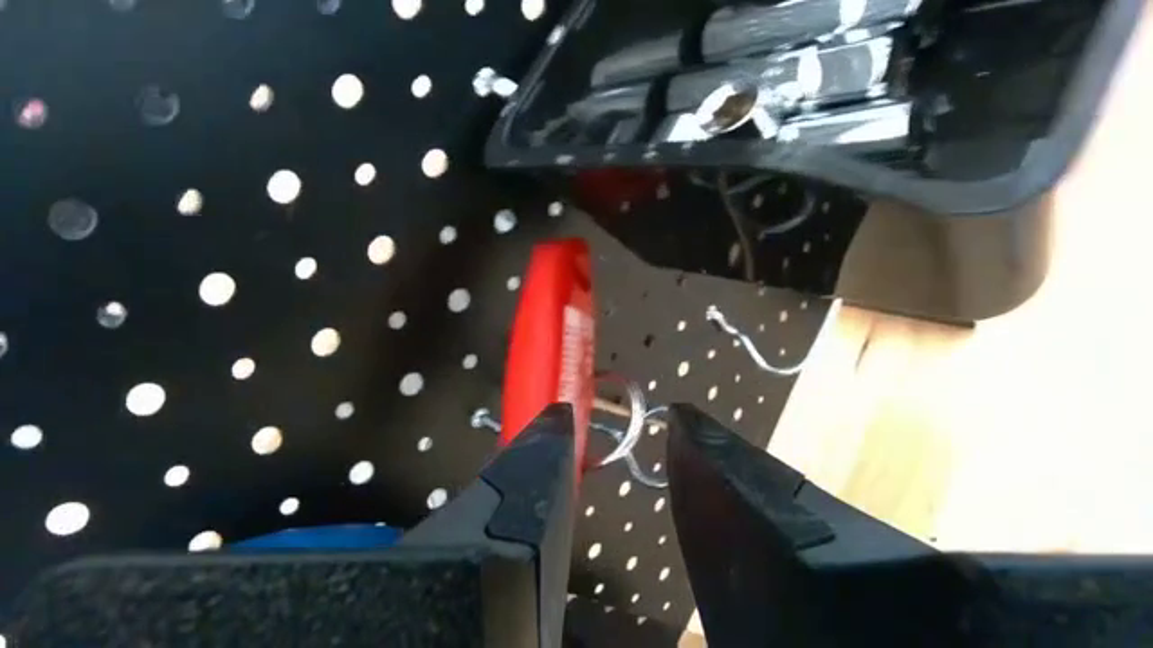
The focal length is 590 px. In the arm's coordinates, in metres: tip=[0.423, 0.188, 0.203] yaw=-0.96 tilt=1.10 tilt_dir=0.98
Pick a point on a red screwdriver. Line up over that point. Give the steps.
Red screwdriver: at (546, 342)
Going straight down, the gripper lands at: (886, 606)
Error right in the image ≈ -0.016 m
Error up in the image ≈ 0.023 m
Image right, in the arm's axes = (cos(yaw), sin(yaw)) = (cos(-0.96), sin(-0.96)) = (0.574, -0.819)
Image up, in the arm's axes = (-sin(yaw), cos(yaw)) = (0.819, 0.574)
Move = error right × image right + error up × image up = -0.016 × (0.574, -0.819) + 0.023 × (0.819, 0.574) = (0.010, 0.026) m
New position = tip + move = (0.423, 0.188) + (0.010, 0.026) = (0.433, 0.214) m
Length of the move = √(0.010² + 0.026²) = 0.028 m
Lined up to begin with (within 0.02 m)? 0.028 ≥ 0.02, so no
